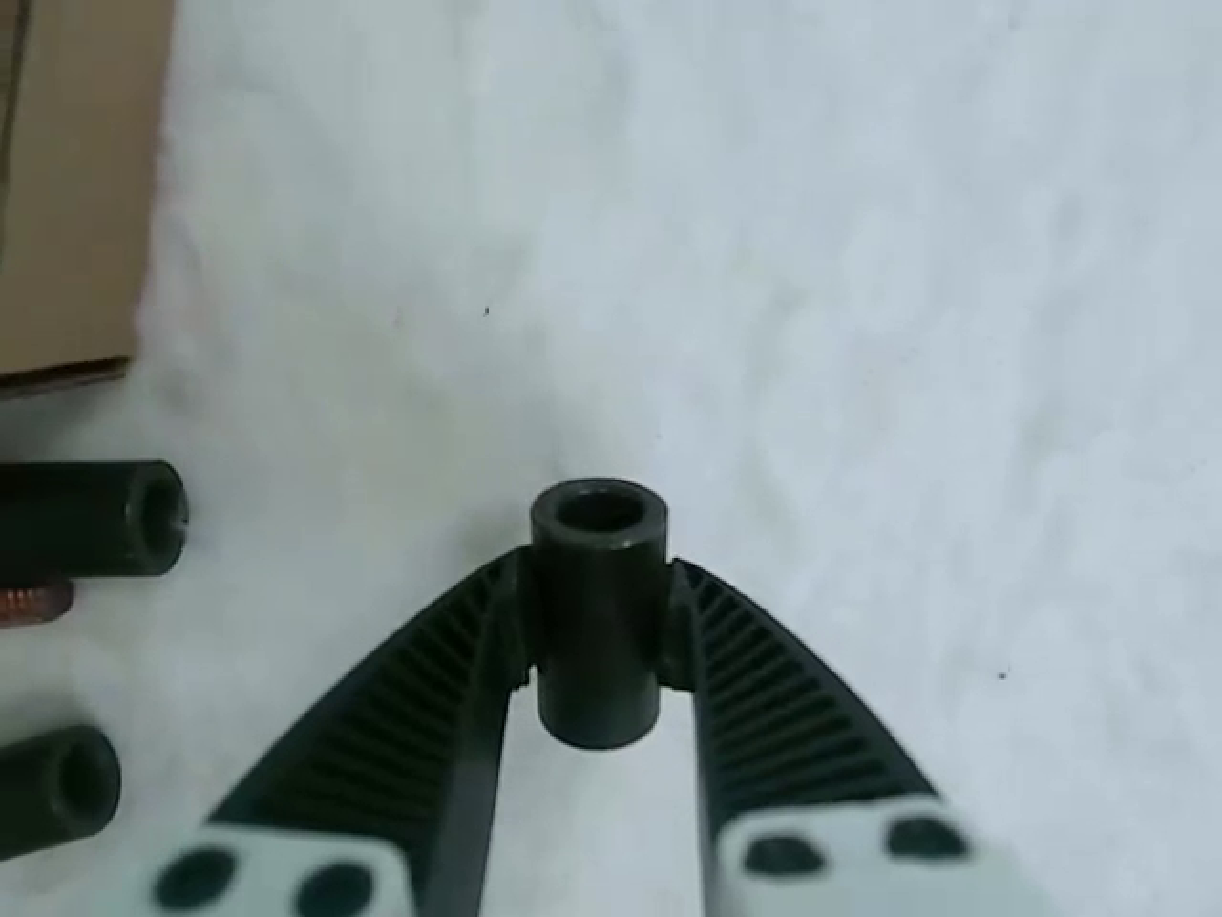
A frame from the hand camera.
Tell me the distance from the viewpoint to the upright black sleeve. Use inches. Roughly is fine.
5 in

